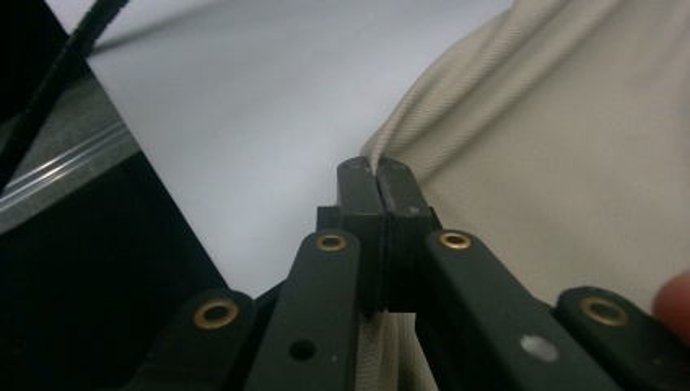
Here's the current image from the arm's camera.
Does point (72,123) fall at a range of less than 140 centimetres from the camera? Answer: yep
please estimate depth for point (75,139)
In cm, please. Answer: 101 centimetres
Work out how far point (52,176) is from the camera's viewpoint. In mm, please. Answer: 946 millimetres
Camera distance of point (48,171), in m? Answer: 0.96 metres
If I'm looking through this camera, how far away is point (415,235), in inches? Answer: 3 inches
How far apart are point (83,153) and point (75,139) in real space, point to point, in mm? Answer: 75 millimetres
